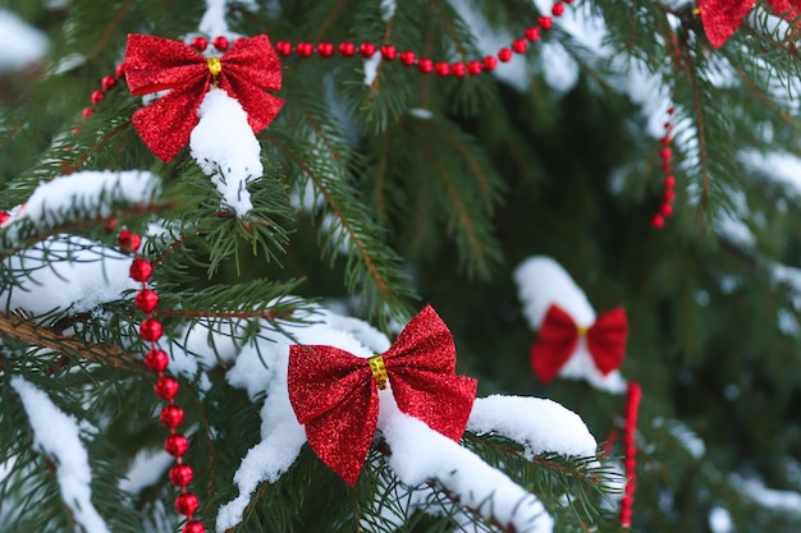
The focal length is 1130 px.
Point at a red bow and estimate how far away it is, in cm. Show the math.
Pixel: (358, 382)
Opposite edges: (297, 416), (454, 367)
Apparent size = sqrt((454 - 297)^2 + (416 - 367)^2) = 164 px
Actual size: about 6.3 cm
Distance from the camera = focal length * actual size / apparent size = 1130 * 6.3 / 164 = 43.4 cm
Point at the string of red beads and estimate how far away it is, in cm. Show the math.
Pixel: (630, 451)
Opposite edges: (626, 527), (634, 382)
Apparent size = sqrt((634 - 626)^2 + (527 - 382)^2) = 145 px
Actual size: about 7.5 cm
Distance from the camera = focal length * actual size / apparent size = 1130 * 7.5 / 145 = 58.4 cm
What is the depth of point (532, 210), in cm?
75.1
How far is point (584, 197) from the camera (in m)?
0.752
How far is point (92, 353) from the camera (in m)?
0.429
